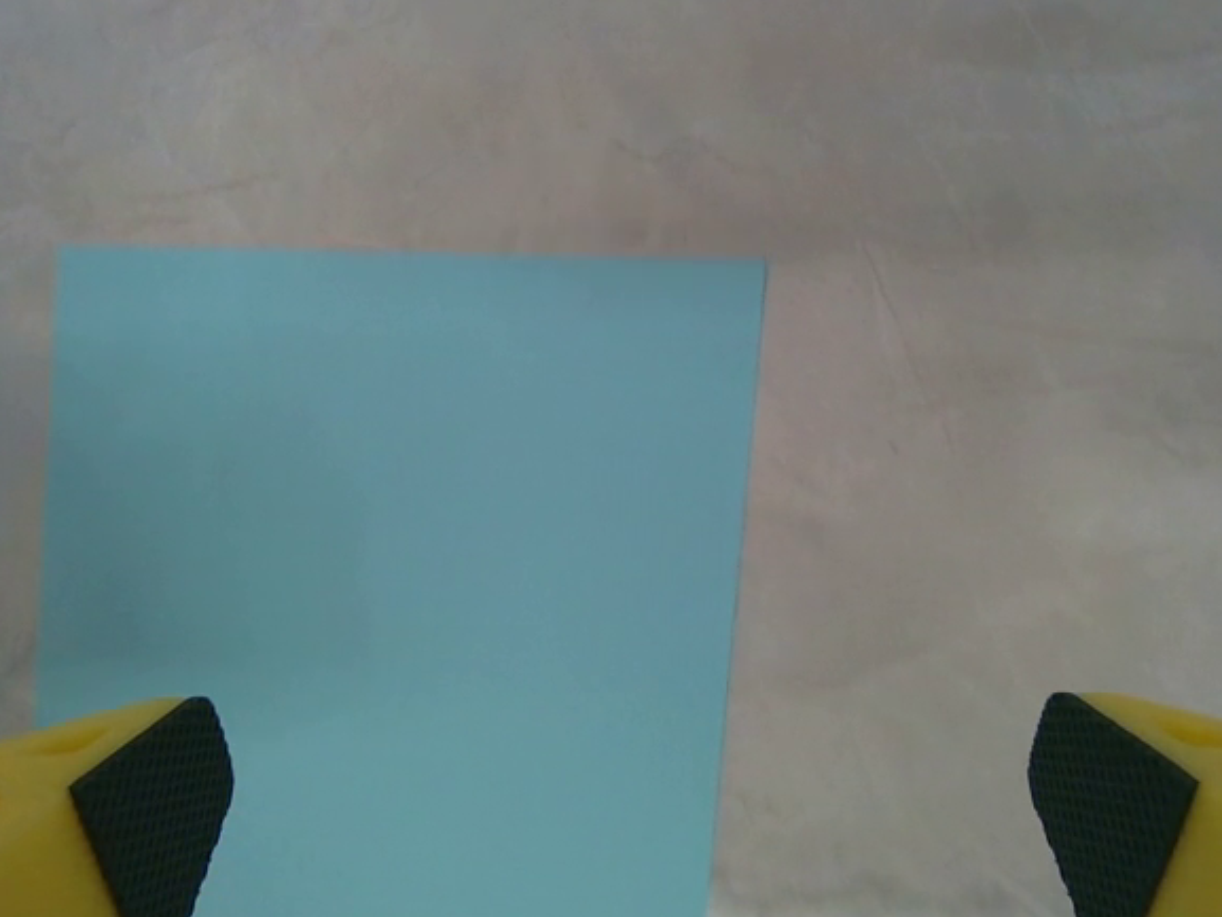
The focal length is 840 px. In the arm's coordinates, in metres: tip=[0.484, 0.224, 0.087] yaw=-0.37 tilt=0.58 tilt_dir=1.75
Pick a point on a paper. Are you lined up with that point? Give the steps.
Paper: at (405, 507)
Going straight down, the gripper lands at: (747, 618)
Gap right in the image ≈ -0.076 m
Gap up in the image ≈ 0.020 m
Image right, in the arm's axes = (cos(yaw), sin(yaw)) = (cos(-0.37), sin(-0.37)) = (0.932, -0.362)
Image up, in the arm's axes = (-sin(yaw), cos(yaw)) = (0.362, 0.932)
Move = gap right * image right + gap up * image up = -0.076 * (0.932, -0.362) + 0.020 * (0.362, 0.932) = (-0.064, 0.046) m
Goal = tip + move = (0.484, 0.224) + (-0.064, 0.046) = (0.420, 0.270) m
Distance to move = sqrt((-0.064)^2 + 0.046^2) = 0.079 m
Lined up (within 0.02 m)? 0.079 >= 0.02, so no
